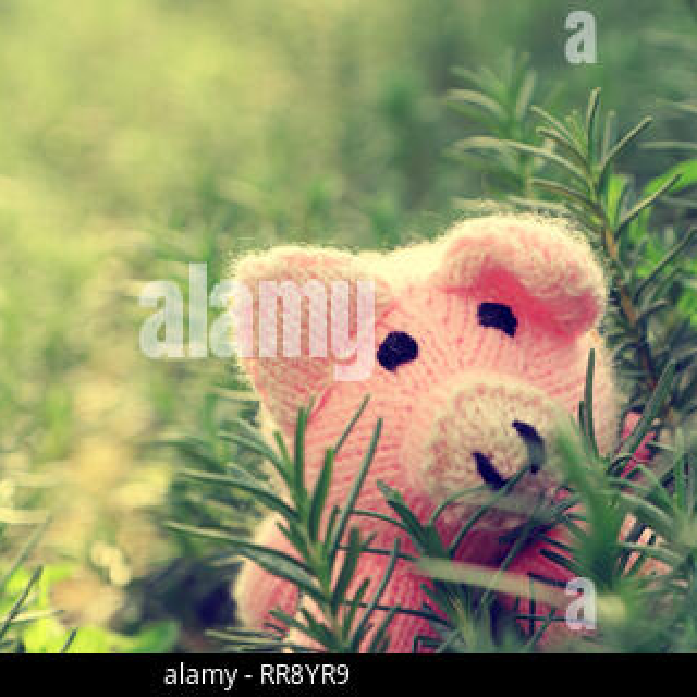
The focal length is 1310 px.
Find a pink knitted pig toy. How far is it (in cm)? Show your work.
Pixel: (432, 386)
Edges: (245, 621), (563, 225)
Apparent size = √((563 − 245)² + (621 − 225)²) = 508 px
True size ≈ 12.5 cm
Depth = focal length × true size / apparent size = 1310 × 12.5 / 508 = 32.2 cm
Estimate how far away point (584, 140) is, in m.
0.338
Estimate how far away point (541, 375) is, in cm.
32.2
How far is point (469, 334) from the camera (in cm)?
32.5
